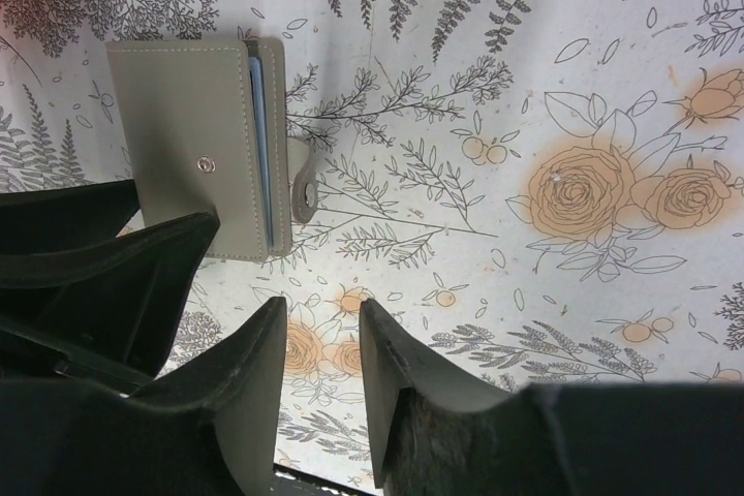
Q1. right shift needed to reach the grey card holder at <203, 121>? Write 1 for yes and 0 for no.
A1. 0

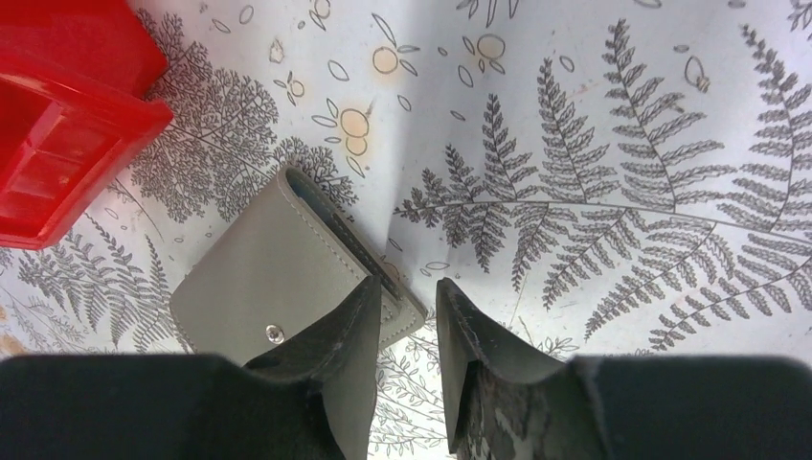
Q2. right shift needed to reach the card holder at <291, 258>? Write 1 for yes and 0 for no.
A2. 0

